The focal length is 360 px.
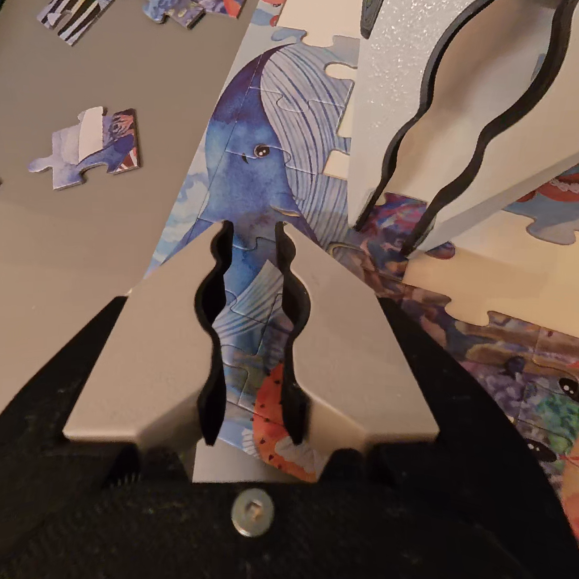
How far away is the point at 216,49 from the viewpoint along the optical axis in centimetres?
17.3

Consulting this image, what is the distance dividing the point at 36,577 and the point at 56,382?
0.035 meters

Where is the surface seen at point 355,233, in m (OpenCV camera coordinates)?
(0.026, -0.025, 0.152)

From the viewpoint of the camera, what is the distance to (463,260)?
0.146m

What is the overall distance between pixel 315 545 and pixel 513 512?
0.032 metres

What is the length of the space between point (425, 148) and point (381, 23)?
0.219 feet

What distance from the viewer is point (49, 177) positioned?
0.173 m

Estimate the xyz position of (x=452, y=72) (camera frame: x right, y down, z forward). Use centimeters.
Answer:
(7.0, -9.5, 15.6)

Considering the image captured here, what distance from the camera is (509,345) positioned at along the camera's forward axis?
0.460 feet

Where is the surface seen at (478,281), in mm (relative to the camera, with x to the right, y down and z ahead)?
(71, -4, 144)

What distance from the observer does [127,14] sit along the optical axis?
0.183 m

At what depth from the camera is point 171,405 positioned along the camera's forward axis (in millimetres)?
68

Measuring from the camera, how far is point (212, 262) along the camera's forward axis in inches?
4.20

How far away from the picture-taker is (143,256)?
0.161 metres

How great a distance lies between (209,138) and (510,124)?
12.2 cm

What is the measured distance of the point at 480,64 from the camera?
0.510ft
